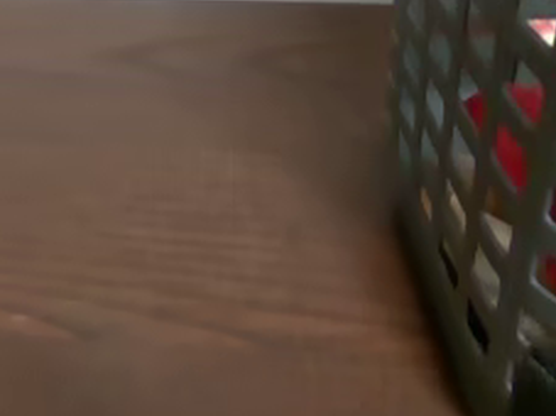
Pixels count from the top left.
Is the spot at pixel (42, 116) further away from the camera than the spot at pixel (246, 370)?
Yes
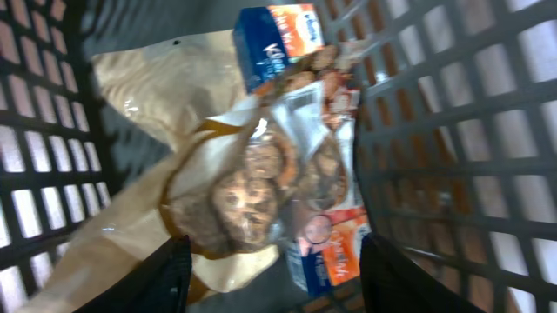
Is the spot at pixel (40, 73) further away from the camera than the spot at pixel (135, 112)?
No
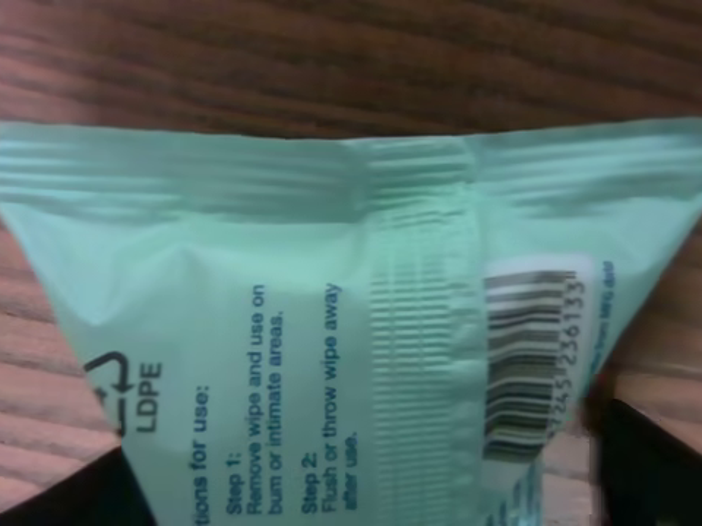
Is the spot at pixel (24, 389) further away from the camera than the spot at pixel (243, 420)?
Yes
